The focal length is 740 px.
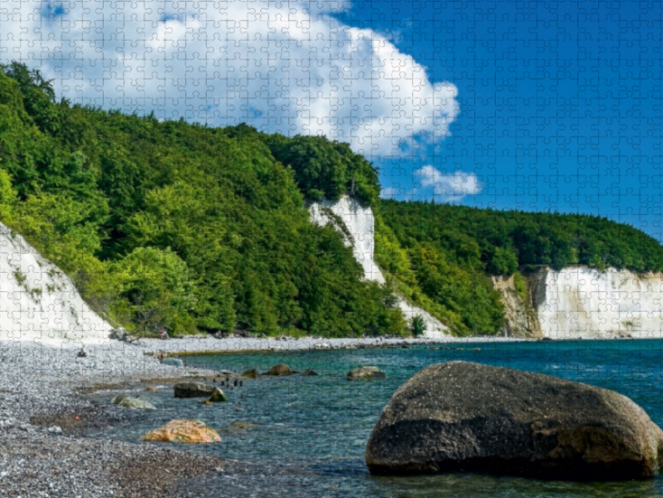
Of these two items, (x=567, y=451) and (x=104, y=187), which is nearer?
(x=567, y=451)

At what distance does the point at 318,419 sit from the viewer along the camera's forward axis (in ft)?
59.8

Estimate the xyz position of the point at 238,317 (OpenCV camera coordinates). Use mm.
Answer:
(-8445, 6268, 67762)

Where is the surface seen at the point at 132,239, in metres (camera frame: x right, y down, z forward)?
(-16.99, -0.84, 63.50)

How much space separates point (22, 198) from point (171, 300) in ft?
47.9

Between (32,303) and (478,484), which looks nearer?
(478,484)

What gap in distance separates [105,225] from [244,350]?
73.1 feet

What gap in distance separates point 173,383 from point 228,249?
148ft

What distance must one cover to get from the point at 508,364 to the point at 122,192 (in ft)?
127

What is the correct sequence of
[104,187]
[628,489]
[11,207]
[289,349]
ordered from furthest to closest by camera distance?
1. [104,187]
2. [289,349]
3. [11,207]
4. [628,489]

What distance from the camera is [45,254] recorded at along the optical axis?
4358 cm

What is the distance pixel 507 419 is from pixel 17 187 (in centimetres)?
5315

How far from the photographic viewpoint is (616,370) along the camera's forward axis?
4031 cm

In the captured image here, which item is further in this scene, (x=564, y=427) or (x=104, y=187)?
(x=104, y=187)

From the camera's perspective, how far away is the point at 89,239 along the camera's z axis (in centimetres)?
5774

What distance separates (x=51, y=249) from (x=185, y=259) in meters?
20.2

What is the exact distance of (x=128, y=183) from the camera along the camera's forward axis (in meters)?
69.0

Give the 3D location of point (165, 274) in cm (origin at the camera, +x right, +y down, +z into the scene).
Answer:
(-1266, 193, 5681)

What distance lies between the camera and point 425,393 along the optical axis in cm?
1187

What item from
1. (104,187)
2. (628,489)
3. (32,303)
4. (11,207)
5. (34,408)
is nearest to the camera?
(628,489)

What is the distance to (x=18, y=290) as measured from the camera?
35550 millimetres

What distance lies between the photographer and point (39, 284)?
37831 millimetres

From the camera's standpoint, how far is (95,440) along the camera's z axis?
1348 centimetres
